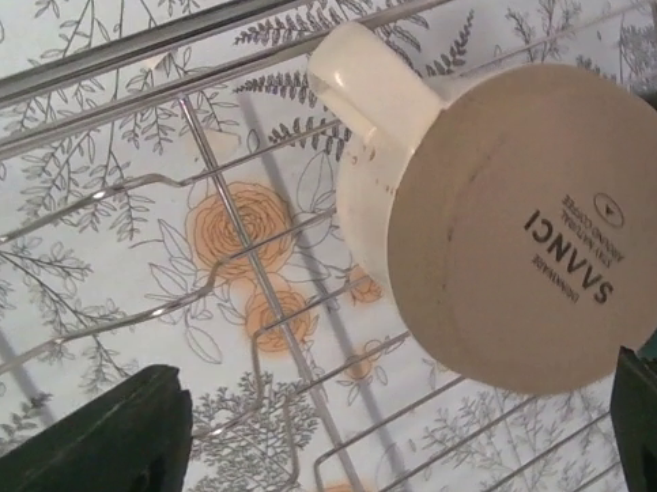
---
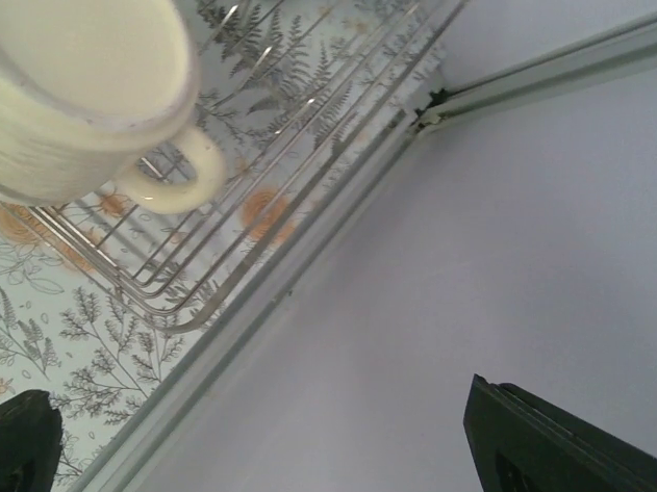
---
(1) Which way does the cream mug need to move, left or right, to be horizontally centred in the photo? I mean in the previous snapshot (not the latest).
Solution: Left
